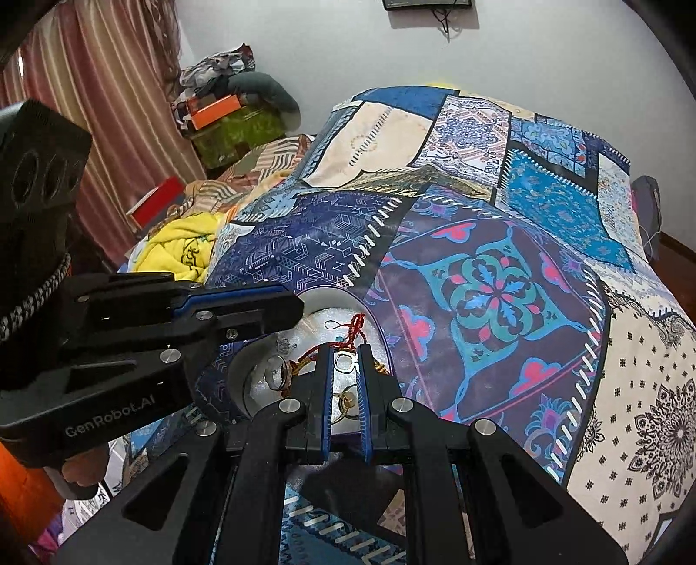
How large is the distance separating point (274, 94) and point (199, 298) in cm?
162.5

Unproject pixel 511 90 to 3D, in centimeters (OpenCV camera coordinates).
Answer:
(78.6, -90.0, 78.1)

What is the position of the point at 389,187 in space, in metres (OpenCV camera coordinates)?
(0.055, -0.110, 0.277)

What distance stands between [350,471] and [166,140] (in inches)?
76.36

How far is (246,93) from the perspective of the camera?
1166mm

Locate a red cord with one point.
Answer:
(355, 328)

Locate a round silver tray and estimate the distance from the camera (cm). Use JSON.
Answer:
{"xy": [244, 387], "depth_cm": 14.8}

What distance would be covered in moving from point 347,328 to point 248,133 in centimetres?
156.7

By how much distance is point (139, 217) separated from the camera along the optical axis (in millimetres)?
902

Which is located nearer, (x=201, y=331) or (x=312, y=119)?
(x=201, y=331)

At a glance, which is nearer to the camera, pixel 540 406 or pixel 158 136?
pixel 540 406

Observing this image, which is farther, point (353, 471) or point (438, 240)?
point (438, 240)

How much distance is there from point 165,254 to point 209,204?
388 millimetres

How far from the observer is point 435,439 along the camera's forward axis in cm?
6.1

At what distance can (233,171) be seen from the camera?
100.4 centimetres

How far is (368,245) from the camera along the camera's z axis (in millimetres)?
224

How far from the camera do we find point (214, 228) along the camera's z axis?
46.4 cm

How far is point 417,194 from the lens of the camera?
0.827 ft

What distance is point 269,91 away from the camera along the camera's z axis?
1209mm
